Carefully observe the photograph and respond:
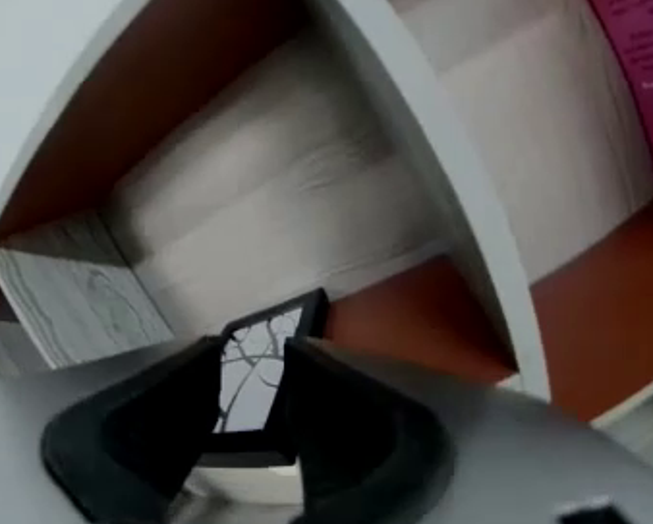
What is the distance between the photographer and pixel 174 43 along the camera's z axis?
100mm

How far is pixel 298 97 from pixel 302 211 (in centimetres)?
8.7

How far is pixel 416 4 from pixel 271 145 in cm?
13.9

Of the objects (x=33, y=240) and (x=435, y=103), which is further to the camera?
(x=33, y=240)

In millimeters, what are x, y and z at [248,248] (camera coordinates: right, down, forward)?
(-66, -10, 243)

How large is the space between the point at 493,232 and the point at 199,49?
0.158m

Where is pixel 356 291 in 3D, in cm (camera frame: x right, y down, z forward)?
(2.5, 2.4, 25.2)

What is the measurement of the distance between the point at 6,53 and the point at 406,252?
0.513 metres

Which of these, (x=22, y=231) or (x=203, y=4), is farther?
(x=22, y=231)

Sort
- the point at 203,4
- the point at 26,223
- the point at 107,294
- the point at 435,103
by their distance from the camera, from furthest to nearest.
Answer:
the point at 107,294 → the point at 26,223 → the point at 203,4 → the point at 435,103

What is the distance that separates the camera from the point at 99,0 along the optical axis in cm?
13.9

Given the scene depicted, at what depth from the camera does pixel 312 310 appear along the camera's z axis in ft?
0.774

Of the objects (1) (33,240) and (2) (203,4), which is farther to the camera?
(1) (33,240)

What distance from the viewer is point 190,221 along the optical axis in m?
0.238

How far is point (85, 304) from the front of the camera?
21.5 centimetres

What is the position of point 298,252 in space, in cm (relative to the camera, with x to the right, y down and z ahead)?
(-2.2, -0.8, 24.1)

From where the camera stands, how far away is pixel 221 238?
0.793 ft

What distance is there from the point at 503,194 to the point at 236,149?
195 mm

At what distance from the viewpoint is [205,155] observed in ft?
0.687

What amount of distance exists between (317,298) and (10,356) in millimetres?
497

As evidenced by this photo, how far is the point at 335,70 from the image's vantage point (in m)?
0.177

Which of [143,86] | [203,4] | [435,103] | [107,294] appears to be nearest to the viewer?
[435,103]

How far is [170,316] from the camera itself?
290 mm
